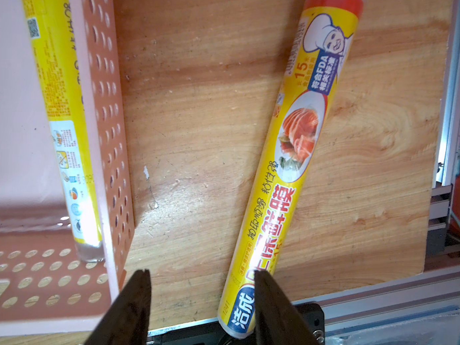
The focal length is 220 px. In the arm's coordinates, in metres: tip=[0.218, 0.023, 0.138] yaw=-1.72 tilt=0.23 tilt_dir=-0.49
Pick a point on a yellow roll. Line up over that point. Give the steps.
Yellow roll: pixel (291, 156)
Going straight down, the gripper lands at: (199, 180)
Offset right in the image: about 0.073 m
Offset up in the image: about 0.032 m
Image right, in the arm's axes = (cos(yaw), sin(yaw)) = (cos(-1.72), sin(-1.72)) = (-0.149, -0.989)
Image up, in the arm's axes = (-sin(yaw), cos(yaw)) = (0.989, -0.149)
Move = offset right * image right + offset up * image up = 0.073 * (-0.149, -0.989) + 0.032 * (0.989, -0.149) = (0.021, -0.077) m
New position = tip + move = (0.218, 0.023) + (0.021, -0.077) = (0.239, -0.054) m
Length of the move = sqrt(0.021^2 + (-0.077)^2) = 0.080 m
Already lined up (within 0.02 m)? 0.080 >= 0.02, so no
